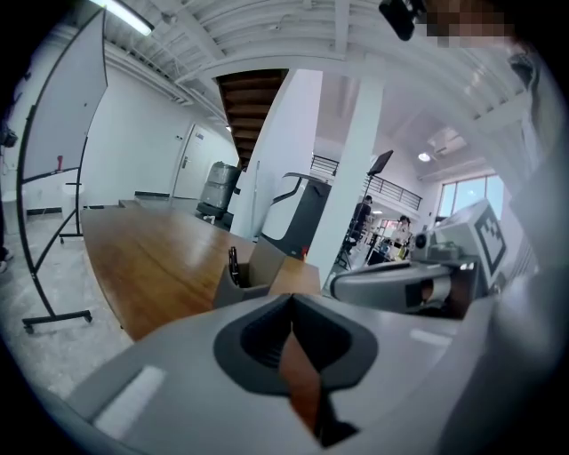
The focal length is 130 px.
From the camera, how far is pixel x=316, y=287 (metres)? No need to be exact. Answer in JSON.
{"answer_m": 0.5}
What is the distance between the camera and pixel x=245, y=109 (metres)? No need to be exact. Answer in JSON.
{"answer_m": 1.8}
How far do you reckon pixel x=245, y=109 is from the holder at x=254, y=272 (metres)? No need to be exact. Answer in JSON.
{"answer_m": 2.8}
the depth at pixel x=284, y=187 (metres)? No need to be exact. Answer in JSON.
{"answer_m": 1.5}
Is the holder at x=254, y=272 nearer to the camera than pixel x=292, y=283, or the other way round? Answer in JSON.
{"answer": "holder at x=254, y=272"}
What's the distance to pixel x=298, y=151 from the camera position (metres)? No need to be exact. Answer in JSON.
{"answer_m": 2.3}
What's the camera depth reading for pixel x=276, y=108 (metres)? No need to be exact. Answer in JSON.
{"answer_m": 1.1}
